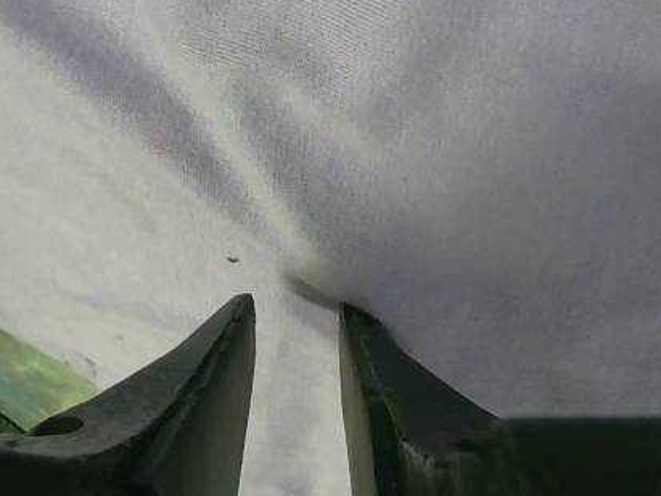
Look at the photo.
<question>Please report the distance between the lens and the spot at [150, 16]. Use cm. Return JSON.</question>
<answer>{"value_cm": 11.9}</answer>
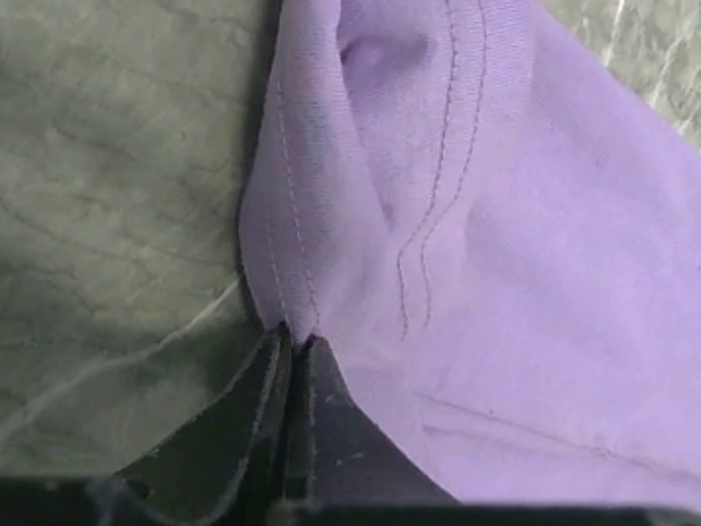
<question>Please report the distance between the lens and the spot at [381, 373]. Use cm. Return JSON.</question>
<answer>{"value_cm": 17.7}</answer>
